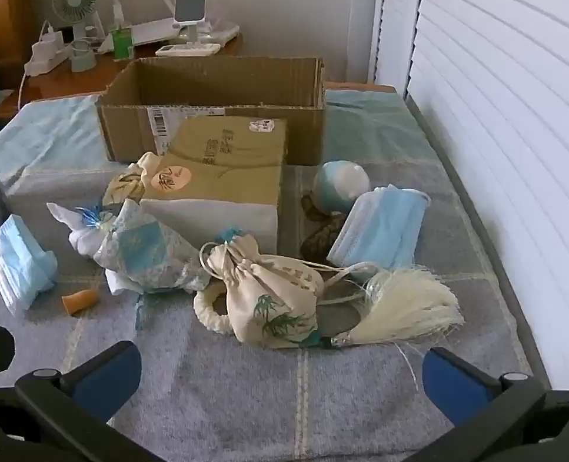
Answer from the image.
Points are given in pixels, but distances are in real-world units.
Question: Please determine how far apart the spot at (325, 190) and the spot at (29, 215) are. No need to be exact. Don't use digits.
Answer: two hundred eighty-one millimetres

Question: Find the distance between the spot at (29, 215) and the camera. No need to be exact. Don't use digits.
Answer: three hundred seventy-six millimetres

Question: What's the range from the camera to the spot at (395, 19)? No need to be exact. Don't use digits.
Answer: eight hundred seventeen millimetres

